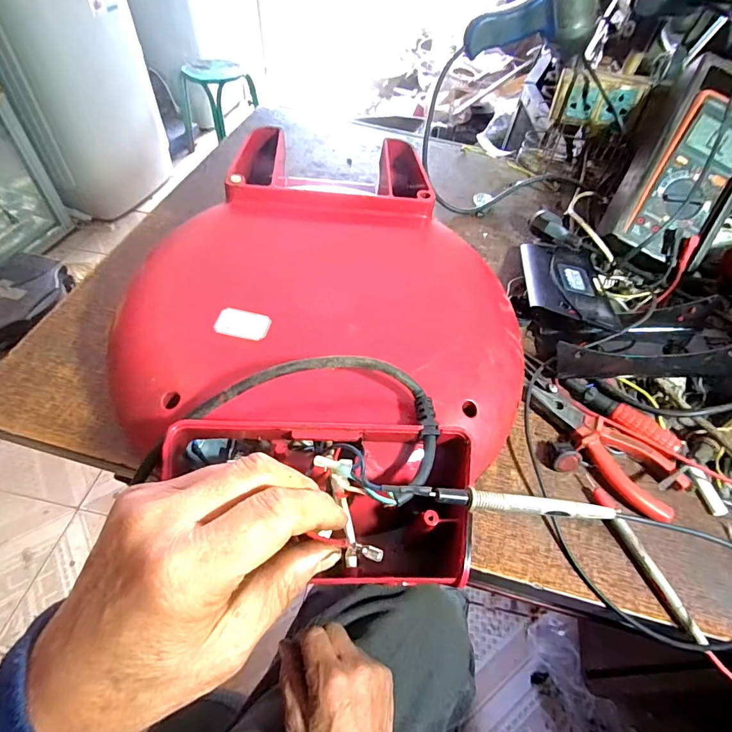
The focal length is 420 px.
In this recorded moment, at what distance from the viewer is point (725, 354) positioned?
349 millimetres

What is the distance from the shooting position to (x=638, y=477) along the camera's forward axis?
35.2cm

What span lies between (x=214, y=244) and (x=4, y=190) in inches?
72.94

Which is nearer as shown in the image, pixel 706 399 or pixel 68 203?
pixel 706 399

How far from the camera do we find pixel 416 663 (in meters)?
0.401

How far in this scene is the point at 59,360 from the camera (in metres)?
0.354

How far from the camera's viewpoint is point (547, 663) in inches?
35.88

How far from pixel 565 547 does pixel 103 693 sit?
283mm

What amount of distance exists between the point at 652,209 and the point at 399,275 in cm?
32.1

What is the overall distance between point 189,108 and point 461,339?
2.355m

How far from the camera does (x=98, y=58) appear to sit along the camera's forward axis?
5.038 ft

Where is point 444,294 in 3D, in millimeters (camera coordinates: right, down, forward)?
(67, -61, 364)

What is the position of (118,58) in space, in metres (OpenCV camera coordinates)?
(-0.931, -1.156, 1.596)

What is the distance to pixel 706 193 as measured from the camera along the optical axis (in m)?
0.473

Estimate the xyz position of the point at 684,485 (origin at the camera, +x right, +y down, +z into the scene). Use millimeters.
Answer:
(248, 93, 331)

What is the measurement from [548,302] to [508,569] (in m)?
0.242

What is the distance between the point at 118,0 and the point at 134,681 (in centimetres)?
214.2

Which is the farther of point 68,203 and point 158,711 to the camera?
point 68,203

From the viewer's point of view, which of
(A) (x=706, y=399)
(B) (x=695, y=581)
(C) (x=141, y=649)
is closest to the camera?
(C) (x=141, y=649)

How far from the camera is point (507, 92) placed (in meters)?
1.700

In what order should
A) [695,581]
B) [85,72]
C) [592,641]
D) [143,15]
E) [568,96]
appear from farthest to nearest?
[143,15] > [85,72] > [592,641] > [568,96] > [695,581]

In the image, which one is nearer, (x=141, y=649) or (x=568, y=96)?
(x=141, y=649)

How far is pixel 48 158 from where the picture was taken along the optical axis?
61.18 inches
